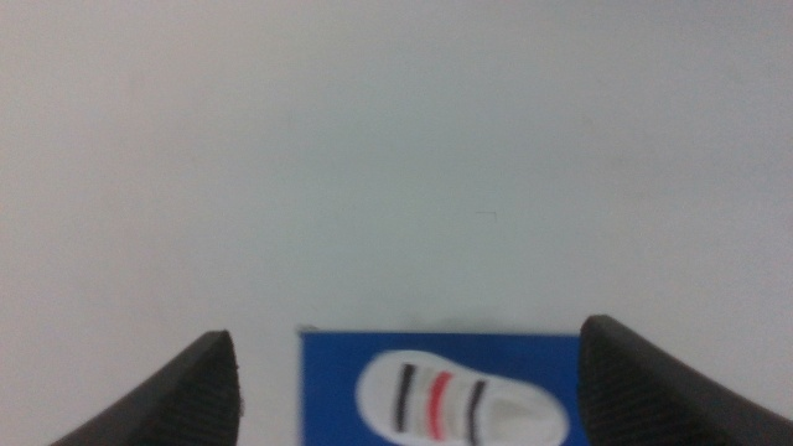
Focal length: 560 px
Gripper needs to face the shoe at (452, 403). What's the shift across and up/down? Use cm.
Move 3.2 cm to the right and 15.8 cm down to align with the shoe at (452, 403).
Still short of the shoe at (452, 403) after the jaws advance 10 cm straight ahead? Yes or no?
Yes.
